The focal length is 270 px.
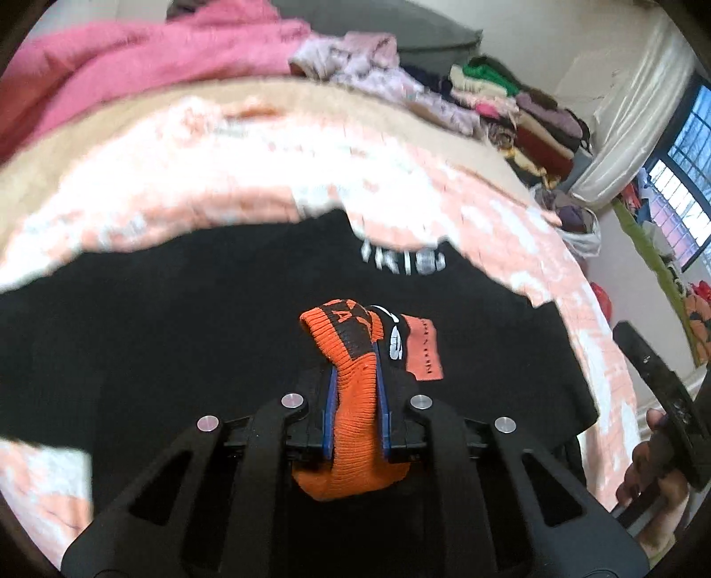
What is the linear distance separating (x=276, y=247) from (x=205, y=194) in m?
0.092

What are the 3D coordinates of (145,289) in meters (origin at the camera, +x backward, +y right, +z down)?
(-0.142, -0.139, 0.004)

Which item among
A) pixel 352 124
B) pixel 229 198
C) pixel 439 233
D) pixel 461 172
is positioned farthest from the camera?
pixel 461 172

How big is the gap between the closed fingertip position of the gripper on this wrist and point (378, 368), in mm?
33

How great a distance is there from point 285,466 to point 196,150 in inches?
13.54

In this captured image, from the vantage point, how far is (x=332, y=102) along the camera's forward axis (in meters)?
0.545

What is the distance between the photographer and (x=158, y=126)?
274 mm

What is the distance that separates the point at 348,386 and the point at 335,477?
0.112 ft

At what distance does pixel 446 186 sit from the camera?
42.3 cm

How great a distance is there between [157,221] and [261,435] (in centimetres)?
20.8

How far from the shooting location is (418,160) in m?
0.457

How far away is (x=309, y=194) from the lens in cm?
26.4

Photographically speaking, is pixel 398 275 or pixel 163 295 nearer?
pixel 163 295

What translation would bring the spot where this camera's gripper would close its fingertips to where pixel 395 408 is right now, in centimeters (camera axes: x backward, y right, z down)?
(5.4, 1.2, 0.3)

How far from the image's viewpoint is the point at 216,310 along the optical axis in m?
0.151

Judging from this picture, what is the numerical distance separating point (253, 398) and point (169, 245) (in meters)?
0.131

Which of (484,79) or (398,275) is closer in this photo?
(398,275)

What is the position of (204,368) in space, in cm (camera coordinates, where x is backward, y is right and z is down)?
(-12.7, -8.2, 4.6)

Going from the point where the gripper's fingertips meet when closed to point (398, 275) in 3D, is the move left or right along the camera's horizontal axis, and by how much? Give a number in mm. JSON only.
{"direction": "right", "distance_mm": 37}

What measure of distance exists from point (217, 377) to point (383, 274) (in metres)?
0.153

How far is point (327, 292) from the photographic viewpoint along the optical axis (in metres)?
0.196

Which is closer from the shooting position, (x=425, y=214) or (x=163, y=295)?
(x=163, y=295)

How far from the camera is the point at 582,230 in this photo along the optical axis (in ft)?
3.624

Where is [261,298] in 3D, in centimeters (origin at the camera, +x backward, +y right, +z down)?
(-17.0, -6.1, 1.0)

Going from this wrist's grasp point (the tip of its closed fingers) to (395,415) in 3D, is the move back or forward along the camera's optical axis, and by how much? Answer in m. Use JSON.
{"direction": "back", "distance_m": 0.057}

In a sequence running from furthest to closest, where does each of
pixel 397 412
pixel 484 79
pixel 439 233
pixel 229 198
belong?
pixel 484 79 → pixel 439 233 → pixel 229 198 → pixel 397 412

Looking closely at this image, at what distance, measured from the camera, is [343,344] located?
0.105 meters
